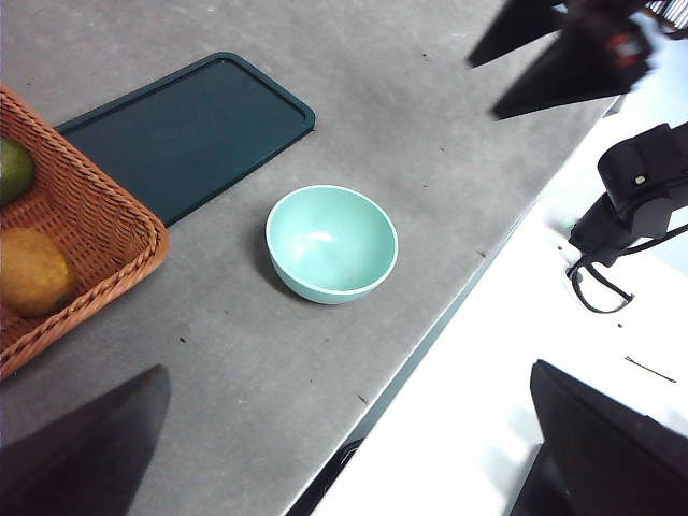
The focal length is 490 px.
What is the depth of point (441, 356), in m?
0.45
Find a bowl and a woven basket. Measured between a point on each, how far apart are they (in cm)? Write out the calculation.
Bowl: pixel (333, 246), depth ≈ 48.8 cm
Woven basket: pixel (113, 241), depth ≈ 41.4 cm
Difference across the image ≈ 18.3 cm
Depth difference = 48.8 − 41.4 = 7.4 cm
Total distance = √(difference across the image² + depth difference²) = √(18.3² + 7.4²) = 19.7 cm
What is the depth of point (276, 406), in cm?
39.3
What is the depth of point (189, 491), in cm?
34.7
